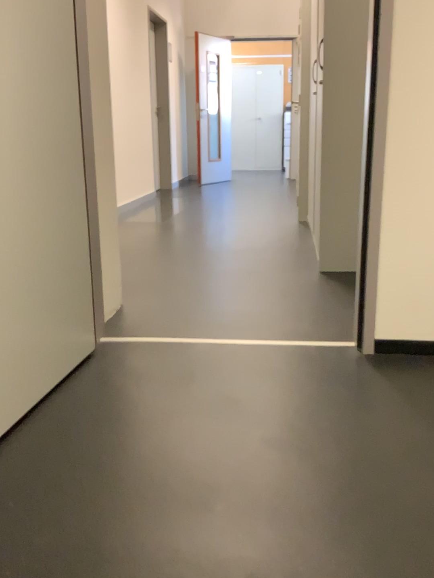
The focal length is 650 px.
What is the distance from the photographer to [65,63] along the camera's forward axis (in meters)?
1.92

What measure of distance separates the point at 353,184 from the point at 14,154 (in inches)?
82.5

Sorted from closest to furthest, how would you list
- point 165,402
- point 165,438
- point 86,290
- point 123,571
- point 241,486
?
point 123,571 < point 241,486 < point 165,438 < point 165,402 < point 86,290

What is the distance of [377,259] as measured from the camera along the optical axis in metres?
2.07

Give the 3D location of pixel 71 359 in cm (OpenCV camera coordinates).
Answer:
(-45, 22, 200)

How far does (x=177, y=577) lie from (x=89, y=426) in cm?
63

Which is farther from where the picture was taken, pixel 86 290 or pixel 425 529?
pixel 86 290

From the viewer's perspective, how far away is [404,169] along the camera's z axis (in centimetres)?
199

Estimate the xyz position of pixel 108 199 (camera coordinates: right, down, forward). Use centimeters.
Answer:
(-42, -35, 253)

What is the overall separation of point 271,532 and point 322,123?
2567 millimetres

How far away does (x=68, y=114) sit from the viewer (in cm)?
196

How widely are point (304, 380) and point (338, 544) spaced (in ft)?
2.58

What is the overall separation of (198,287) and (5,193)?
5.32ft

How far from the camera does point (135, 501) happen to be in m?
1.29

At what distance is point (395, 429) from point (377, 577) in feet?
1.87

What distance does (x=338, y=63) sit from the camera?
326cm

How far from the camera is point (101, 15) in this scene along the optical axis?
8.11 feet

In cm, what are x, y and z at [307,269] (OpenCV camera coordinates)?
(49, -11, 345)

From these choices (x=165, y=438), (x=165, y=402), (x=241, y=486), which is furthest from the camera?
(x=165, y=402)

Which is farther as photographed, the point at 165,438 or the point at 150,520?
the point at 165,438

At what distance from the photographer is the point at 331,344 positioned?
2220 millimetres

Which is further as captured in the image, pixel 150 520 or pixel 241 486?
pixel 241 486

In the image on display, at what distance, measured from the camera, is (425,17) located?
189 cm
